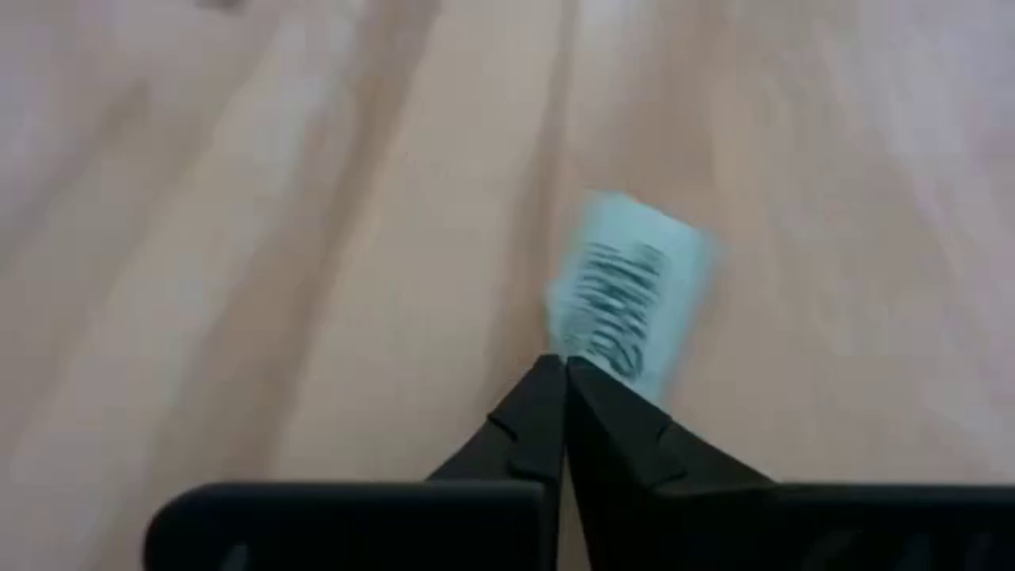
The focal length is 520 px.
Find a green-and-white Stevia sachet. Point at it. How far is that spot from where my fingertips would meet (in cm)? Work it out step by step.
Where the fingertips would meet: pixel (560, 376), depth ≈ 10.9 cm
Green-and-white Stevia sachet: pixel (625, 292), depth ≈ 12.0 cm
Ahead = object depth − fingertip depth = 12.0 − 10.9 = 1.1 cm
Right of the fingertips ≈ 1.6 cm
Down from the fingertips ≈ -1.8 cm
Distance = √(ahead² + right² + down²) = √(1.1² + 1.6² + (-1.8)²) = 2.6 cm
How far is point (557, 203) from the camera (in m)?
0.137
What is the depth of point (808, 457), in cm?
11.1
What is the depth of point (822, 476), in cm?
11.0
